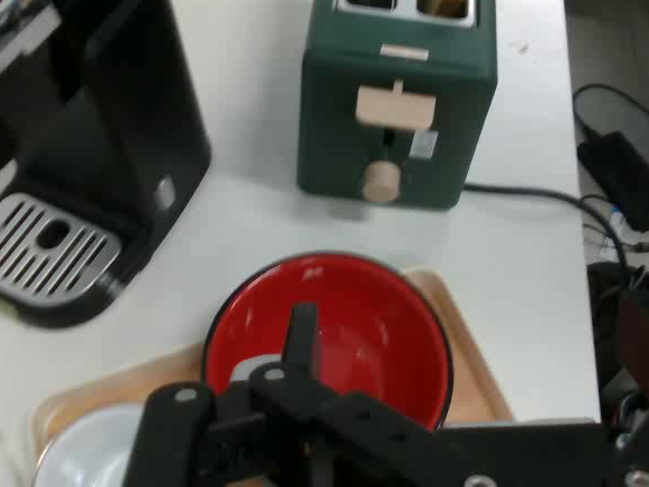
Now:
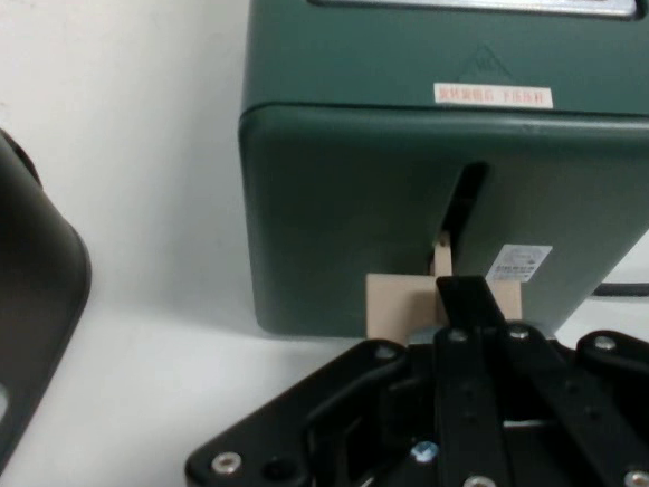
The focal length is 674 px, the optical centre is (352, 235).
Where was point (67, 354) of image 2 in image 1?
[196, 193]
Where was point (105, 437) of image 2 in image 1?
[214, 232]
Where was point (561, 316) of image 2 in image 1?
[456, 188]
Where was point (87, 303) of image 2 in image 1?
[207, 170]
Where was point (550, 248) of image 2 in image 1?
[437, 134]
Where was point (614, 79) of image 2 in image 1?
[457, 50]
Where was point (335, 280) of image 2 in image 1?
[339, 150]
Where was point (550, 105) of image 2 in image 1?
[427, 57]
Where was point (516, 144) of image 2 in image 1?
[413, 72]
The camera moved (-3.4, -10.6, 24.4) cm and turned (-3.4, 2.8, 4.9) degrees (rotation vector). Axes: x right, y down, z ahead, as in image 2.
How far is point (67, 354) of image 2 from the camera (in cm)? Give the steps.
In image 1: (196, 193)
Lens distortion: small
Corrected for the turn = (196, 193) rotated by (3.4, -2.8, -4.9) degrees = (155, 167)
Shift in y = 167 - 354 = -187 px
Pixels from centre = 167 - 235 = -68 px
Depth = (focal length × move down - pixels from centre × move ahead) / shift = (674 × (-10.6) - (-68) × 24.4) / (-187) = (-7144.4 - (-1659.2)) / (-187) = -5485.2 / (-187) = 29.3 cm
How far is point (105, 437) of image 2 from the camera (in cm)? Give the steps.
In image 1: (214, 232)
Lens distortion: small
Corrected for the turn = (214, 232) rotated by (3.4, -2.8, -4.9) degrees = (178, 205)
Shift in y = 205 - 437 = -232 px
Pixels from centre = 205 - 235 = -30 px
Depth = (focal length × move down - pixels from centre × move ahead) / shift = (674 × (-10.6) - (-30) × 24.4) / (-232) = (-7144.4 - (-732)) / (-232) = -6412.4 / (-232) = 27.6 cm
